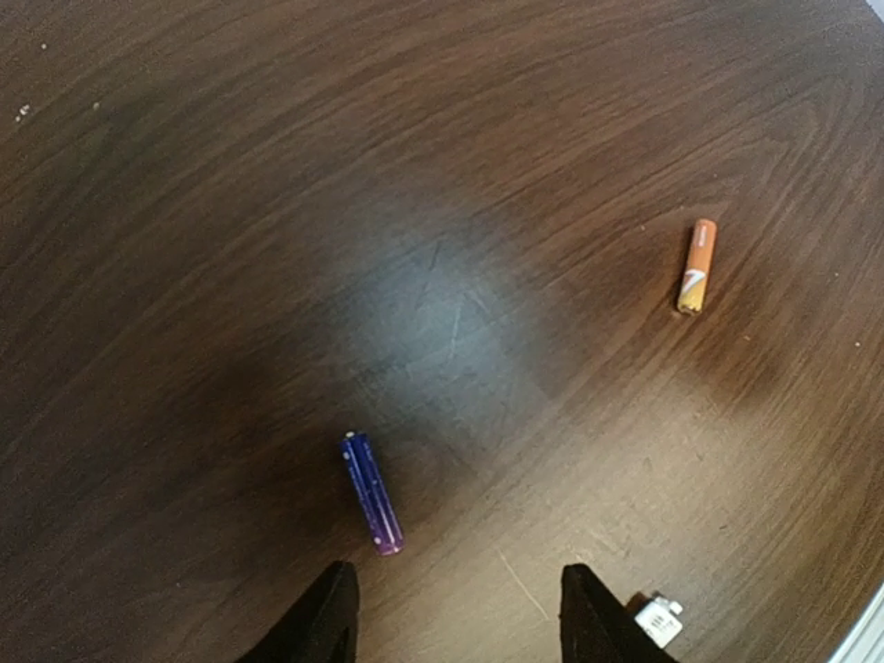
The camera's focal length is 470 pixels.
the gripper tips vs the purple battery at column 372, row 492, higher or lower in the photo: lower
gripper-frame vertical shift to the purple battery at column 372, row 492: down 2.0 centimeters
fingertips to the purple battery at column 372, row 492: 6.4 centimeters
